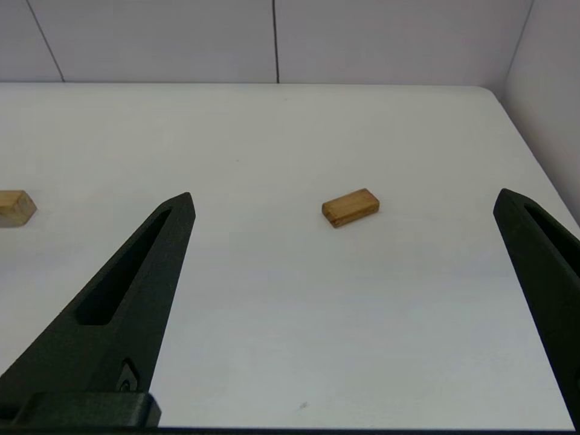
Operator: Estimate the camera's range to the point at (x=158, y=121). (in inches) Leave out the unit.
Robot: 25.0
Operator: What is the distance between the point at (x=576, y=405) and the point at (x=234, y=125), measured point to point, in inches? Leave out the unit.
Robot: 22.9
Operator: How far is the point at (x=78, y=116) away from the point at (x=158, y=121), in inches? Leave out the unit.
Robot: 5.5
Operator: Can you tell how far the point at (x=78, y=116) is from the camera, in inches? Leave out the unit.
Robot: 25.8
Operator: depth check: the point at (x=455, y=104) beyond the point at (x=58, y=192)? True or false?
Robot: true
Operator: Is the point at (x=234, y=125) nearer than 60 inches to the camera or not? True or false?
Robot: true
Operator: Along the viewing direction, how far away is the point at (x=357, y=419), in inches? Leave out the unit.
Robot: 11.2
